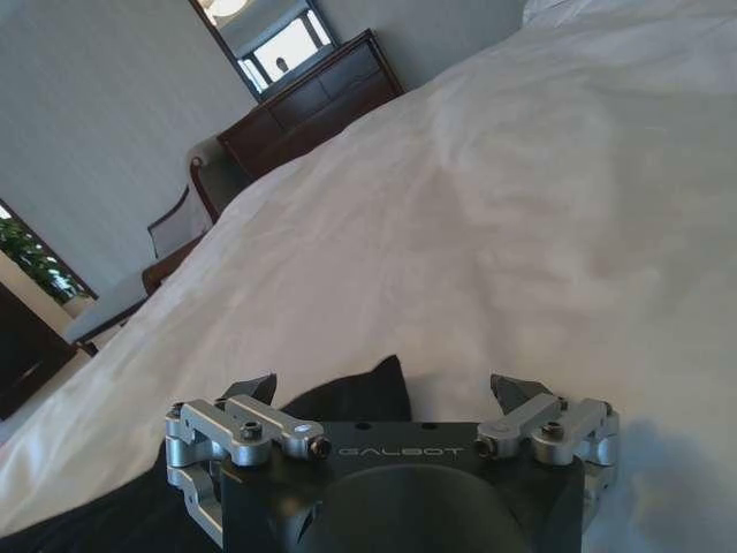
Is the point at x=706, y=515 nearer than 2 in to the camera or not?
No
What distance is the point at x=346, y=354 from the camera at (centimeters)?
Roughly 30 cm
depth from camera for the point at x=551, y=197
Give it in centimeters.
Roughly 31 cm
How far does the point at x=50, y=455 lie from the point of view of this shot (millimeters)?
Roughly 446 mm
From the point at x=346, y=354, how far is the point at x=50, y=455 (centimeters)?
Roughly 36 cm
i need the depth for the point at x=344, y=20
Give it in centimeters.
Roughly 295 cm
